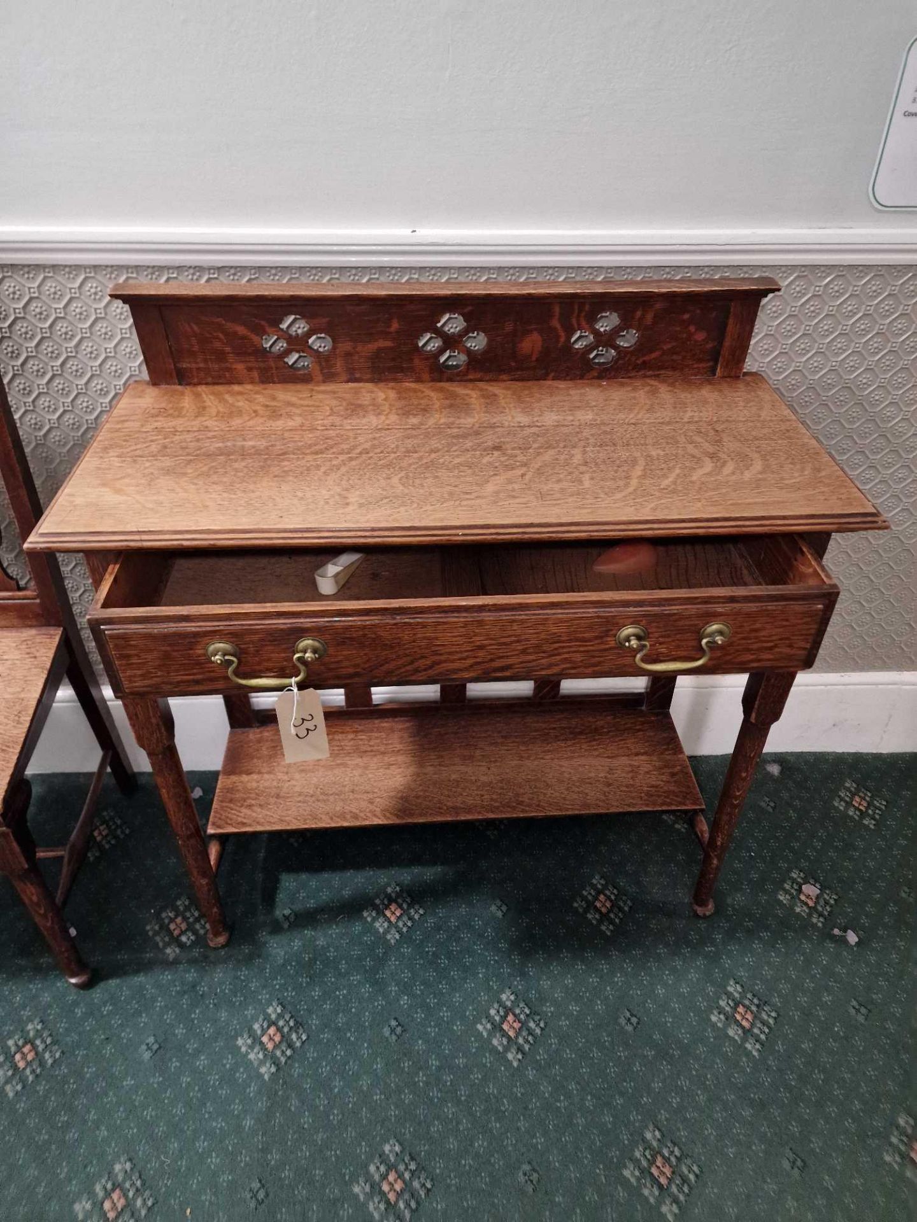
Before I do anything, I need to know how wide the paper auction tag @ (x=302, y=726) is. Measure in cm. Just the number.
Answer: 5.2
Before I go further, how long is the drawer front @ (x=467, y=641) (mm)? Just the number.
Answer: 790
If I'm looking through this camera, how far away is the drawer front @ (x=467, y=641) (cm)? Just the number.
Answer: 101.0
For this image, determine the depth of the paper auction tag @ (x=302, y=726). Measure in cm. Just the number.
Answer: 106.0
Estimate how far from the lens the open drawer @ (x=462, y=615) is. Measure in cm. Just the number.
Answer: 98.9
